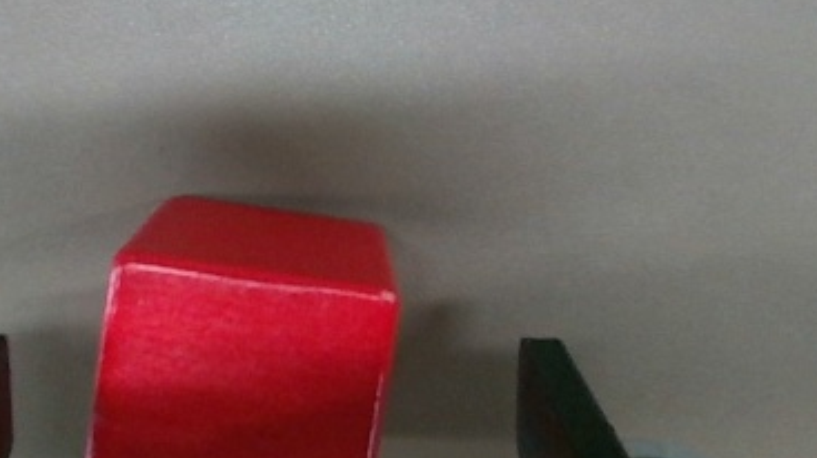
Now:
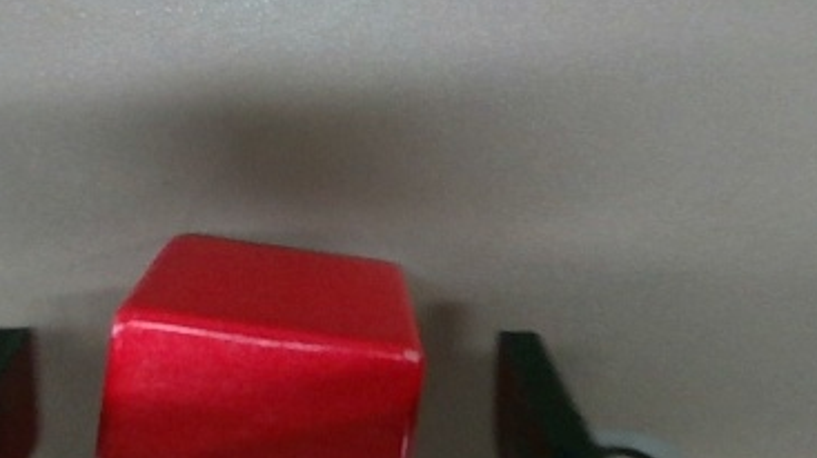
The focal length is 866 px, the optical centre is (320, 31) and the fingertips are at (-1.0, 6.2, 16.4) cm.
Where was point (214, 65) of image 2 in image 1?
[208, 38]
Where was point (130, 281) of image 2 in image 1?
[126, 242]
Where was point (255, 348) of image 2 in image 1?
[242, 289]
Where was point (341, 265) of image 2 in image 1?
[328, 223]
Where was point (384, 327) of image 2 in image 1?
[364, 270]
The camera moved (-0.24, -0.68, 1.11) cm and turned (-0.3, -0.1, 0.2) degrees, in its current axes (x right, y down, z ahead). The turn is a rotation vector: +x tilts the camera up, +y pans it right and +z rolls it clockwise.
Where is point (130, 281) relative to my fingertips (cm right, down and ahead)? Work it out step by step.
In image 1: (126, 242)
Lens distortion: small
Corrected for the turn = (126, 242) rotated by (0.3, 0.1, -0.2) degrees = (129, 238)
Parallax in y = 238 - 281 = -43 px
Pixels from centre = 238 - 31 = 207 px
Depth = (focal length * move down - pixels from centre * move ahead) / parallax = (866 * (-0.68) - 207 * 1.11) / (-43) = (-588.88 - 229.77) / (-43) = -818.65 / (-43) = 19.0 cm
Right of the camera = (x - centre x) * depth / focal length = (130 - 320) * 19.0 / 866 = -4.2 cm
Down from the camera = (y - centre y) * depth / focal length = (281 - 31) * 19.0 / 866 = 5.5 cm
Offset = (right, down, depth) - fingertips = (-4.2, 5.5, 19.0) - (-1.0, 6.2, 16.4) = (-3.2, -0.7, 2.6) cm
Between the fingers? no
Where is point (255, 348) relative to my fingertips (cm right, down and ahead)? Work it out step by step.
In image 1: (242, 289)
Lens distortion: small
Corrected for the turn = (242, 289) rotated by (0.3, 0.1, -0.2) degrees = (245, 284)
Parallax in y = 284 - 348 = -64 px
Pixels from centre = 284 - 31 = 253 px
Depth = (focal length * move down - pixels from centre * move ahead) / parallax = (866 * (-0.68) - 253 * 1.11) / (-64) = (-588.88 - 280.83) / (-64) = -869.71 / (-64) = 13.6 cm
Right of the camera = (x - centre x) * depth / focal length = (255 - 320) * 13.6 / 866 = -1.0 cm
Down from the camera = (y - centre y) * depth / focal length = (348 - 31) * 13.6 / 866 = 5.0 cm
Offset = (right, down, depth) - fingertips = (-1.0, 5.0, 13.6) - (-1.0, 6.2, 16.4) = (0.0, -1.2, -2.8) cm
Between the fingers? maybe
